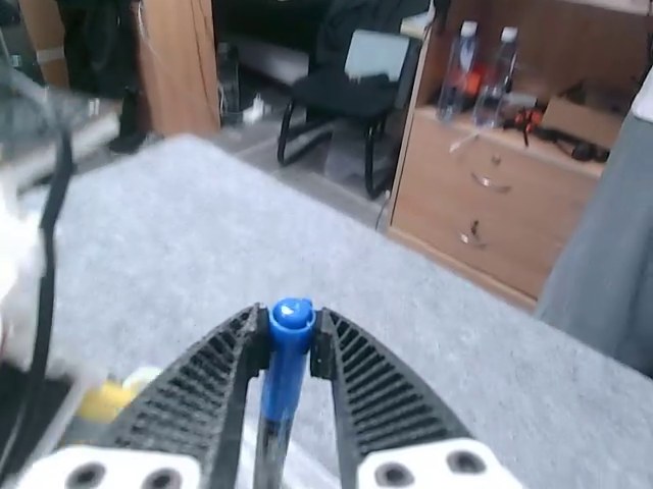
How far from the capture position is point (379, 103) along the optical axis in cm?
169.4

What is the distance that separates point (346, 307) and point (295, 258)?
89 mm

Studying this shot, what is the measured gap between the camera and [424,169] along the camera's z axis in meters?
1.348

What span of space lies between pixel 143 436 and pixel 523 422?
1.322 ft

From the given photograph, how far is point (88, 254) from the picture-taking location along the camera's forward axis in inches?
20.33

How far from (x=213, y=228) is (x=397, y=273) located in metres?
0.226

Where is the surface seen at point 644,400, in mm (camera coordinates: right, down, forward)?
(299, 147, 427)

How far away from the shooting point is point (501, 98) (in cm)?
119.3

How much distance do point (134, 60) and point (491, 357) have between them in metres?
1.973

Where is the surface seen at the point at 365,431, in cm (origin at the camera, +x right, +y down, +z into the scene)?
(0.9, 3.6, 8.8)

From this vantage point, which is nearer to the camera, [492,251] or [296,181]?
[492,251]

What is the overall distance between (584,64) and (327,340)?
1.297 m

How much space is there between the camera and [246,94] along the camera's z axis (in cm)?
247.4

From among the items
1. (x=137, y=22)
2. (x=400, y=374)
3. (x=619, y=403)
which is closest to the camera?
(x=400, y=374)

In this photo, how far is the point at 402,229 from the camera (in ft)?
4.885

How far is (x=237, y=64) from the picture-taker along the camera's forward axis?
2.309 m

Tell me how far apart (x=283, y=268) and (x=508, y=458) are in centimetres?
28.3

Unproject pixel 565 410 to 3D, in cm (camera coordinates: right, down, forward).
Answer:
(21.9, 15.1, 41.5)

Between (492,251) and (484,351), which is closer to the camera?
(484,351)

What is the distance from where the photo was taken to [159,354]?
16.89 inches

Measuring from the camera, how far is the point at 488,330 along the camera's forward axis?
1.560ft

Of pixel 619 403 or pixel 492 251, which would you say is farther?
pixel 492 251

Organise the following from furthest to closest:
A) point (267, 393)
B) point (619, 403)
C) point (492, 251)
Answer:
point (492, 251)
point (619, 403)
point (267, 393)
